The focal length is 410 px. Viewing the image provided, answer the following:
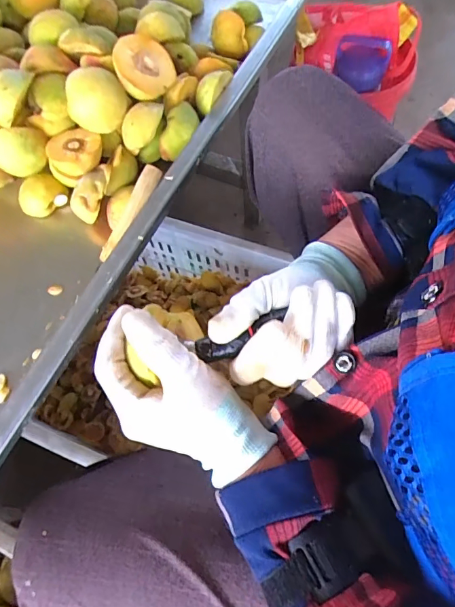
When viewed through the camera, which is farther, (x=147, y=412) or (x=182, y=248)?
(x=182, y=248)

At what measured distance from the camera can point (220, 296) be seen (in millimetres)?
627

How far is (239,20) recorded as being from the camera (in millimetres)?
530

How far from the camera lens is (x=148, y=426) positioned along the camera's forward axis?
277 mm

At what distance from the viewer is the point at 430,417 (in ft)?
0.634

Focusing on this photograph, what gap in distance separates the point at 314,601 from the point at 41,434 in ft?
1.239

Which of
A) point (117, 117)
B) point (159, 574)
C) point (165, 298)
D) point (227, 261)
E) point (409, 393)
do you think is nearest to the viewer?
point (409, 393)

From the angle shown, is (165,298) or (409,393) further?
(165,298)

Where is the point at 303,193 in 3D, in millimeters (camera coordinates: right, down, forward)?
(77, -112, 422)

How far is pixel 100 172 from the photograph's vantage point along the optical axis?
455 millimetres

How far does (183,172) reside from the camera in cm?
44.5

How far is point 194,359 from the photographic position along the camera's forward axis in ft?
0.918

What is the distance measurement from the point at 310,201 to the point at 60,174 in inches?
11.07

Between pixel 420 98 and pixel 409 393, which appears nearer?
pixel 409 393

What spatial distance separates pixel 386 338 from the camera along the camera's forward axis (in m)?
0.277

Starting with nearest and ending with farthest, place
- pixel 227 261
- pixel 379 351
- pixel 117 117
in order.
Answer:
1. pixel 379 351
2. pixel 117 117
3. pixel 227 261

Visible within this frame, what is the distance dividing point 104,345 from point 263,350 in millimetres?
110

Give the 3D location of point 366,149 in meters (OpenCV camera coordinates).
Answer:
(0.133, -0.148, 0.396)

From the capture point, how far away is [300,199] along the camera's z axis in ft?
1.396

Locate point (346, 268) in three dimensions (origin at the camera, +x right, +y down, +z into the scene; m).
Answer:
(0.096, -0.028, 0.334)

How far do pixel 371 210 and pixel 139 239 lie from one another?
22.0cm

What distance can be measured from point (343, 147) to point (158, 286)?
0.454 metres

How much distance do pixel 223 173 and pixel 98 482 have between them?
0.652m
